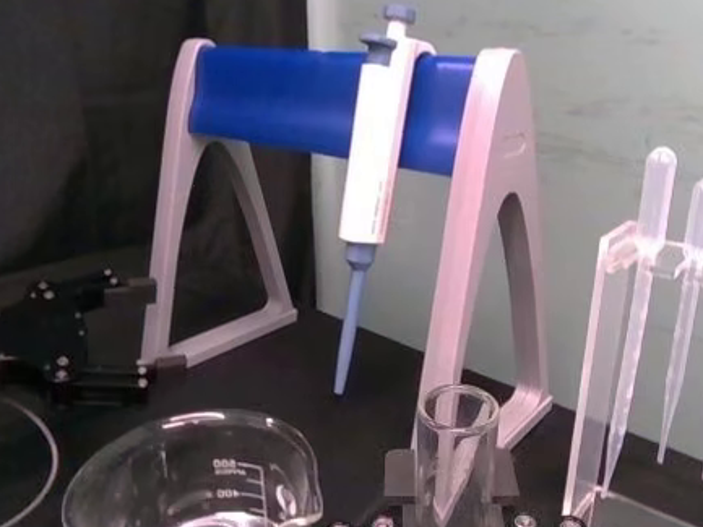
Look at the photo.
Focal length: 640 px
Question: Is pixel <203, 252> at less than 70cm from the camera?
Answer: Nope

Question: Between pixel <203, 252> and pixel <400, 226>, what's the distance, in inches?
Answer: Straight line: 11.8in.

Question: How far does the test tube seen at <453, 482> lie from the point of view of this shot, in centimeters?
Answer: It's 13.4cm away.

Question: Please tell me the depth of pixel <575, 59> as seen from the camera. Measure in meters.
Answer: About 0.722m from the camera.

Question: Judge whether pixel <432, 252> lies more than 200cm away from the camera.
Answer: Nope

